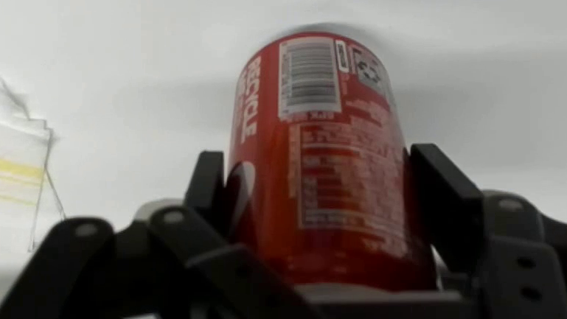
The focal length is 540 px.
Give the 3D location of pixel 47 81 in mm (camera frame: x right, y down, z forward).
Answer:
(-99, -33, 215)

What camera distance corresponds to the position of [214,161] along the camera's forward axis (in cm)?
15.6

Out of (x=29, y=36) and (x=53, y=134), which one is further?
(x=53, y=134)

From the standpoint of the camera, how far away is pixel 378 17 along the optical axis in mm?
193

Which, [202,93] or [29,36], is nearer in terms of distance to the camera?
[29,36]

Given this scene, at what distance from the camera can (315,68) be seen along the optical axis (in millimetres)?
165

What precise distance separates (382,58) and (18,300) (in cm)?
15.9

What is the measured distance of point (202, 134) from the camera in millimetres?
246

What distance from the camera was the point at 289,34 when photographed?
19.8cm

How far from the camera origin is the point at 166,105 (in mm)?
229

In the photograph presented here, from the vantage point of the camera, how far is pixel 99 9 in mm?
186

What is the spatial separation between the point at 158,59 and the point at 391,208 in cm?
11.5

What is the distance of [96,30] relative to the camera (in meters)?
0.19

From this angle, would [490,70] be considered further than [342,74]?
Yes

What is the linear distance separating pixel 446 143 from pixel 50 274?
0.643 ft

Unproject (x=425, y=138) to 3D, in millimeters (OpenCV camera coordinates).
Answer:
(62, -10, 250)

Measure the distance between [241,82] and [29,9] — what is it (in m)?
0.08
